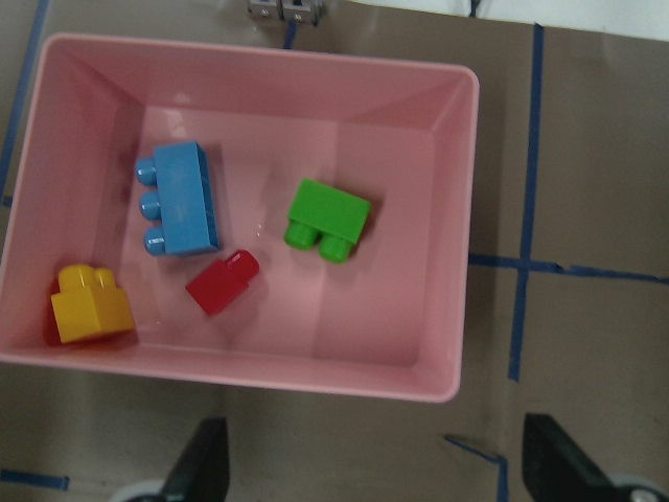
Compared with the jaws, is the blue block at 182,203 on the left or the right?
left
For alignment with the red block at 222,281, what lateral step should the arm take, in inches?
4 left
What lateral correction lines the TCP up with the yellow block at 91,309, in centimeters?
20 left
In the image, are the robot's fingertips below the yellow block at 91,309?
yes
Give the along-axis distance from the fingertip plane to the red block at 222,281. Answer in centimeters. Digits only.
24
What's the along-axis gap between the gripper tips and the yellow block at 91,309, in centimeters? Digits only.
21
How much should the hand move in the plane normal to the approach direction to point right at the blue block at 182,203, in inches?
6 left, 3 up
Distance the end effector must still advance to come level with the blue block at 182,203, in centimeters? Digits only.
26
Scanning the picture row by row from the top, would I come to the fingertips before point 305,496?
yes
